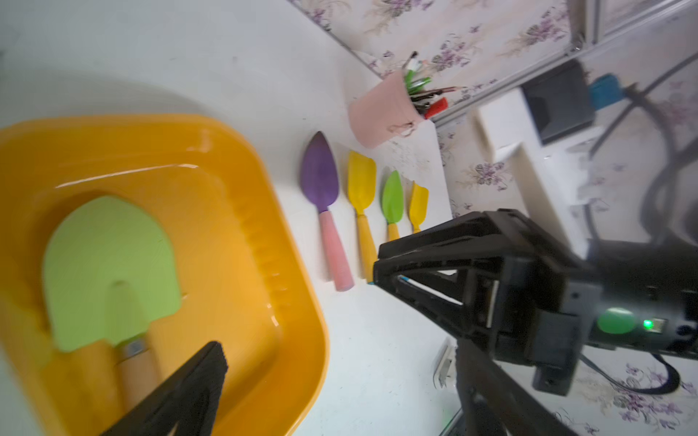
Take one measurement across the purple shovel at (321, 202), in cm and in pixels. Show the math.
True size ≈ 19.1 cm
Opposite edges: (312, 138), (334, 281)
Apparent size = √((334 − 312)² + (281 − 138)²) = 145 px
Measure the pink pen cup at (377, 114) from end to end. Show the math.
True size ≈ 11.5 cm
Opposite edges: (351, 128), (410, 99)
Apparent size = √((410 − 351)² + (128 − 99)²) = 66 px
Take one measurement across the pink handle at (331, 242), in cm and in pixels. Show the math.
True size ≈ 10.4 cm
Opposite edges: (322, 212), (346, 290)
Apparent size = √((346 − 322)² + (290 − 212)²) = 82 px
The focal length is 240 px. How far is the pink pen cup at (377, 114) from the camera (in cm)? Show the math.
Depth = focal length × true size ÷ apparent size = 240 × 11.5 ÷ 66 = 41.8 cm
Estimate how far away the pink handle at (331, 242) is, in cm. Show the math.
Depth = focal length × true size ÷ apparent size = 240 × 10.4 ÷ 82 = 30.4 cm
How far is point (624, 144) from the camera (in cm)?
57.8
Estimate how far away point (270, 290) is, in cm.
26.4
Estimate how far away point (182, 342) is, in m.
0.204
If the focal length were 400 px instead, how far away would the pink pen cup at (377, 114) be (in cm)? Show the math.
Depth = focal length × true size ÷ apparent size = 400 × 11.5 ÷ 66 = 69.7 cm
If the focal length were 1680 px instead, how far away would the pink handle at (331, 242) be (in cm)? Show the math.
Depth = focal length × true size ÷ apparent size = 1680 × 10.4 ÷ 82 = 213.1 cm
